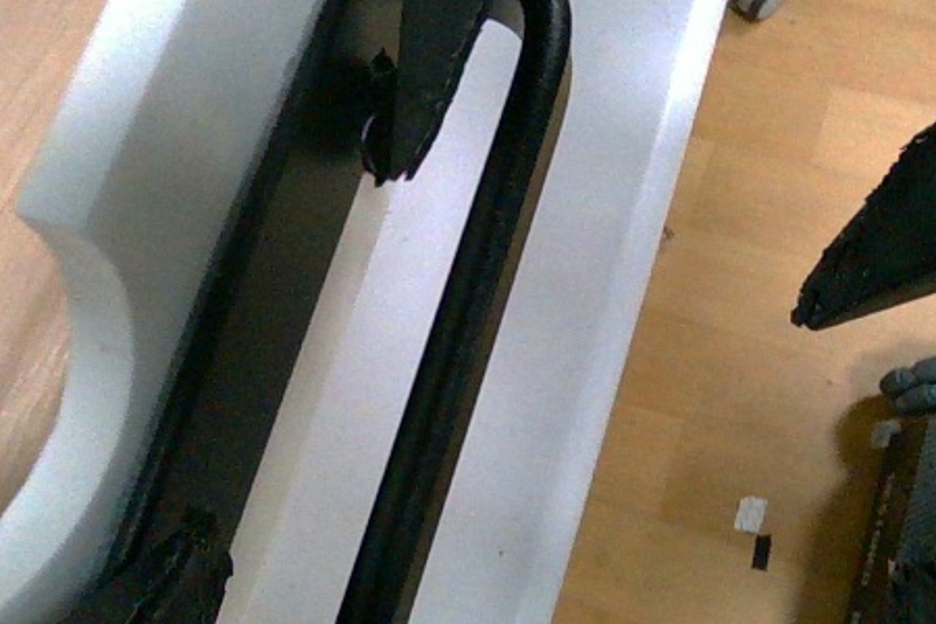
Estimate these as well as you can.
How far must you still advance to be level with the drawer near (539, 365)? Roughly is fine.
around 16 centimeters

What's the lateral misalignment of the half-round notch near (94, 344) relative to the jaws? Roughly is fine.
5 centimeters to the left

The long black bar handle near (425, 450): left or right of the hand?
left

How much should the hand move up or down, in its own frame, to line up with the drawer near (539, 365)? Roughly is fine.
7 centimeters down

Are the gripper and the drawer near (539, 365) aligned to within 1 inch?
no

